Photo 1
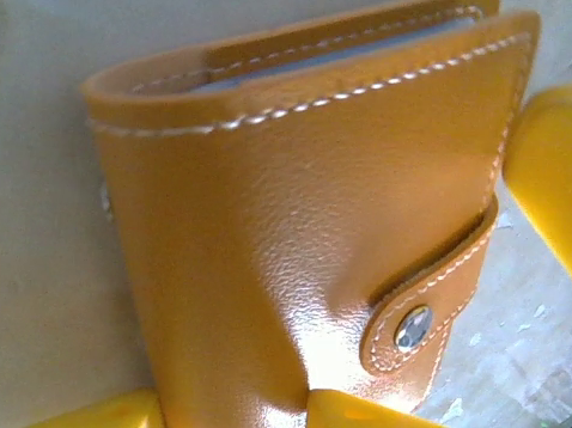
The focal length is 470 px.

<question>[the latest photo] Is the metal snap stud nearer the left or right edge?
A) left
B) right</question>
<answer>B)</answer>
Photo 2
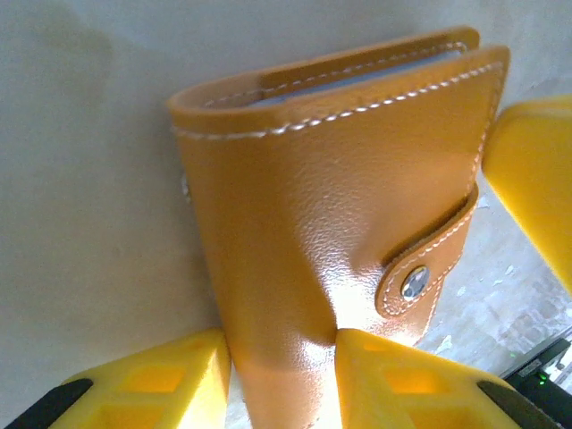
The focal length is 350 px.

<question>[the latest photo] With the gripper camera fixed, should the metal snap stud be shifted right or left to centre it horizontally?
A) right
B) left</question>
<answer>B)</answer>
